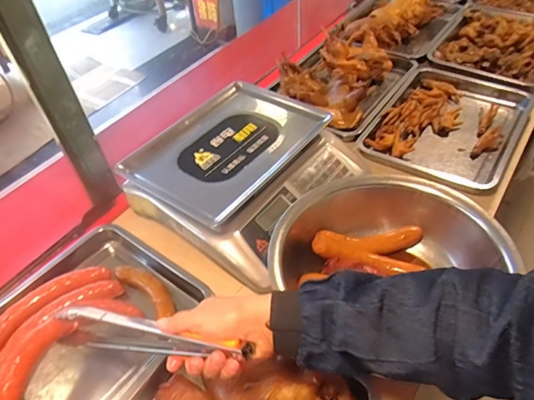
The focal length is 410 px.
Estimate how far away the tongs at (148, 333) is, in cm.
50.3
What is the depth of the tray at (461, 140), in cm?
92.2
